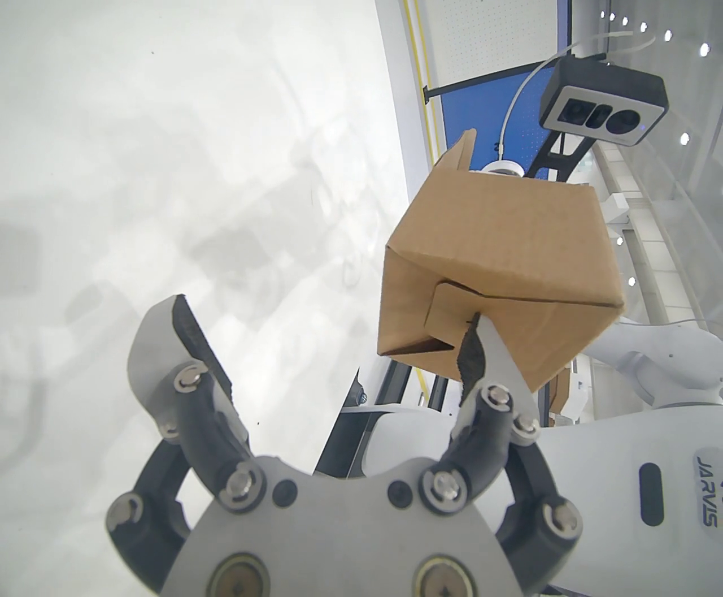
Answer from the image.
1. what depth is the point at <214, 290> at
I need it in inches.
9.0
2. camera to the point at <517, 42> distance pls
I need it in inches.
75.9
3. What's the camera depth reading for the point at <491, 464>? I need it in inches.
2.6
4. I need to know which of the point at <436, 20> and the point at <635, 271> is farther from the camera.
point at <635, 271>
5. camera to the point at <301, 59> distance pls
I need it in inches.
11.4
